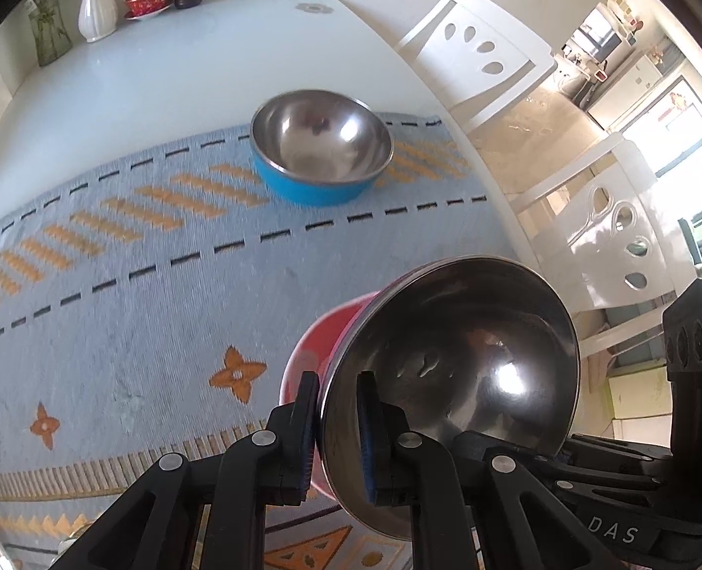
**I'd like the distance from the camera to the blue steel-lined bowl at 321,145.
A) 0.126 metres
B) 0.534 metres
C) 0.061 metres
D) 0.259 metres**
D

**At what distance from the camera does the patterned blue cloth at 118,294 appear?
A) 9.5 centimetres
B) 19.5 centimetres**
B

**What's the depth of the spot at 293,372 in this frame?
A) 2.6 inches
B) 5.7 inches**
B

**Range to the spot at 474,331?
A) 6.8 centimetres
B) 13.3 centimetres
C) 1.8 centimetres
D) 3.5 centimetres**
B

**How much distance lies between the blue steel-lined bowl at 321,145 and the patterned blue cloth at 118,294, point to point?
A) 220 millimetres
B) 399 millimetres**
A

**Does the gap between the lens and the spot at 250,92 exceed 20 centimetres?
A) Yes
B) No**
A

